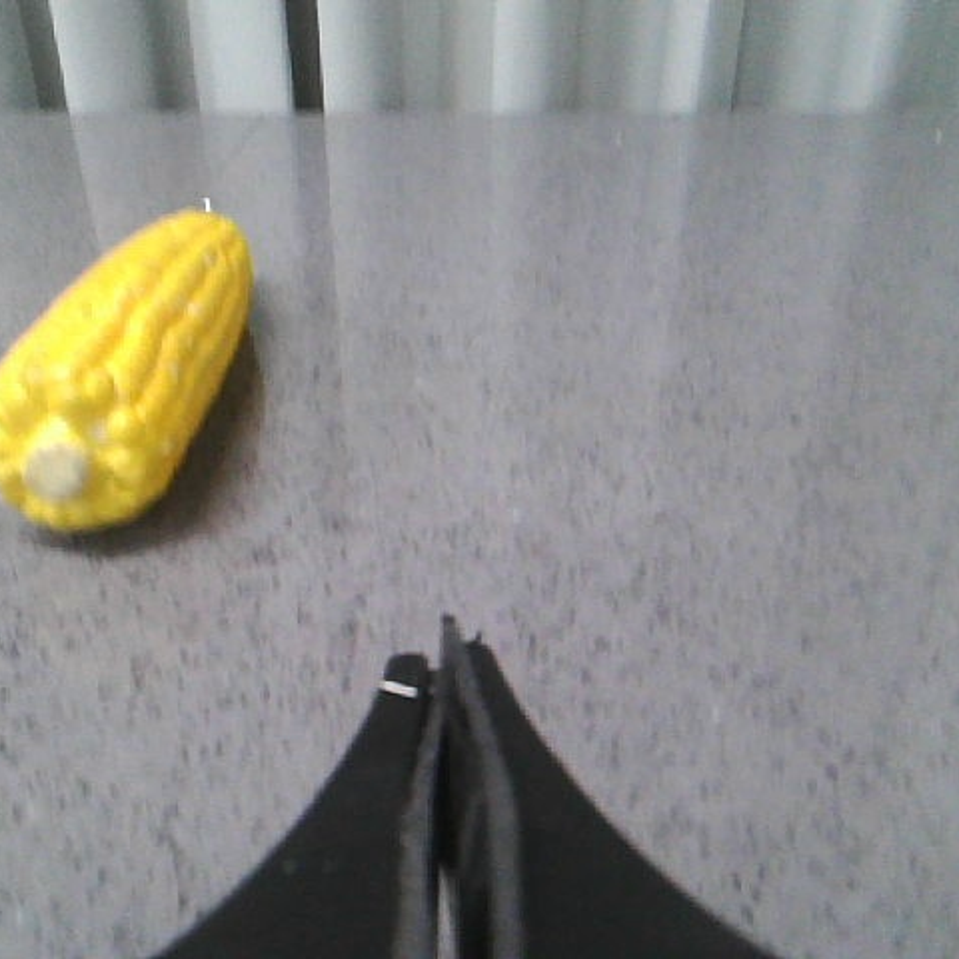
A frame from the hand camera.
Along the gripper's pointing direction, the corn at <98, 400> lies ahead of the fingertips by 0.121 m.
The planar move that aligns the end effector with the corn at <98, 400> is 0.080 m left and 0.002 m up.
